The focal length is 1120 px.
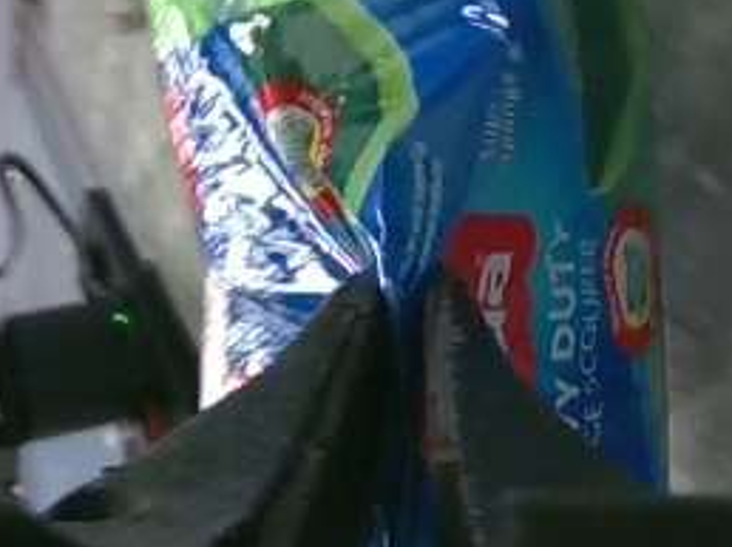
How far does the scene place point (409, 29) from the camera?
0.455 feet

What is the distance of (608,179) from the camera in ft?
0.504

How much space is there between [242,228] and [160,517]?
2.93 inches

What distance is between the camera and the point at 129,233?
23.12 inches

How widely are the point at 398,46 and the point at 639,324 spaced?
0.171 feet

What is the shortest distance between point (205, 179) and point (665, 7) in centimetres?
11.1

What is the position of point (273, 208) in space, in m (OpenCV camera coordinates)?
(-0.011, -0.008, 0.141)

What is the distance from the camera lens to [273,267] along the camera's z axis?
14.2cm

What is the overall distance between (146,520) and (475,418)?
0.101 ft

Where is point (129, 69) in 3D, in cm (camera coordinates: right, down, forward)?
(-11.6, -10.1, 55.0)

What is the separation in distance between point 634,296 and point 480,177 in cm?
3.2

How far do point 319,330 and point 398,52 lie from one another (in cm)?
4.0

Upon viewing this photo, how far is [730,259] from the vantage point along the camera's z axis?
21.0 cm

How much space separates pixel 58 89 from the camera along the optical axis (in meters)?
0.675

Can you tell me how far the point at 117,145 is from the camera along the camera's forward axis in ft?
1.931

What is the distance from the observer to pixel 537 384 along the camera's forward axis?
101mm

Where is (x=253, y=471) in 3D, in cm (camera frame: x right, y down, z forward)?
(-0.8, 1.4, 8.5)

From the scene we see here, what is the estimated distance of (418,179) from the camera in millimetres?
137
